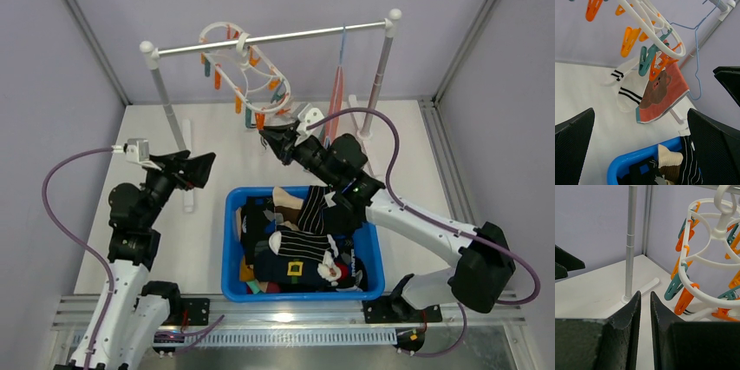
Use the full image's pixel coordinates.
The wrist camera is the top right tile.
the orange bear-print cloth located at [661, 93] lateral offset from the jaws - Right 7.0 cm.
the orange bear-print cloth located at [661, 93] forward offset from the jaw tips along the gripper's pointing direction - 28.1 cm.
